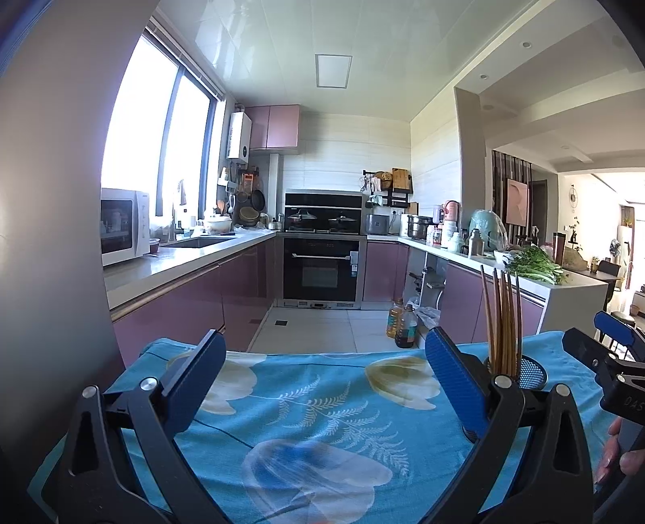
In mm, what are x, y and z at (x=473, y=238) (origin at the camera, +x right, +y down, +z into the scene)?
(915, -135, 1330)

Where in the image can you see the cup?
(531, 373)

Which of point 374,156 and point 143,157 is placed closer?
point 143,157

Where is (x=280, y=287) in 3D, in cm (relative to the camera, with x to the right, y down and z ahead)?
(-46.0, 27.6, 252.5)

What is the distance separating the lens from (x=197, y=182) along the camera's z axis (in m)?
2.064

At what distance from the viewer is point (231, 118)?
7.064ft

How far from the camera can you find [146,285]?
0.550m

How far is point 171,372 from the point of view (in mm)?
71

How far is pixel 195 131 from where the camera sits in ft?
5.993

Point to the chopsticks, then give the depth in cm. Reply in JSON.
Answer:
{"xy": [502, 323], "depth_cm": 25.6}

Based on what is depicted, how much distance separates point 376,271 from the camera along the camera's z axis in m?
2.506

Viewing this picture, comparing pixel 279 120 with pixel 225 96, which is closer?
pixel 225 96

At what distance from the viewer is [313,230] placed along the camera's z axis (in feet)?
8.401

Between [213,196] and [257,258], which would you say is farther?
[213,196]

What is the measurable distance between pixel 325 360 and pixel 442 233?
5.794 feet

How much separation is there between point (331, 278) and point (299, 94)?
1.997m

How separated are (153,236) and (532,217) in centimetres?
484.0

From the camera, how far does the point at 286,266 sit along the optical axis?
8.159ft

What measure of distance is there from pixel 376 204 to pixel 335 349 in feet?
5.911
